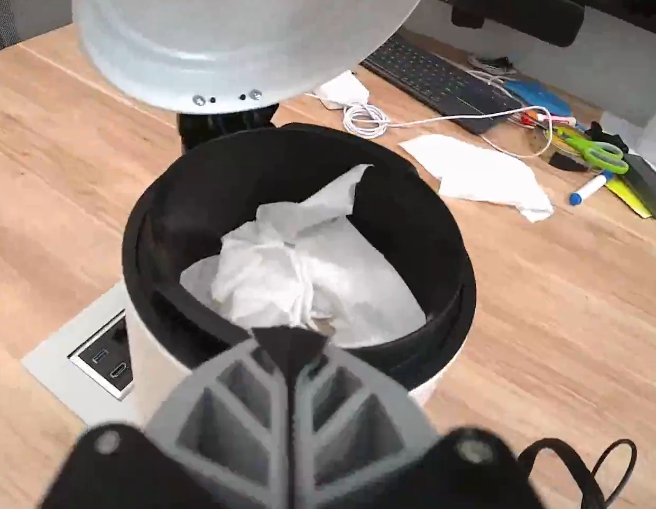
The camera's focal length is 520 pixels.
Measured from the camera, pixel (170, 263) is 0.220 m away.
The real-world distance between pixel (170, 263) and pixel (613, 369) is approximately 0.499 m.
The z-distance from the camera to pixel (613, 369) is 0.536 m.
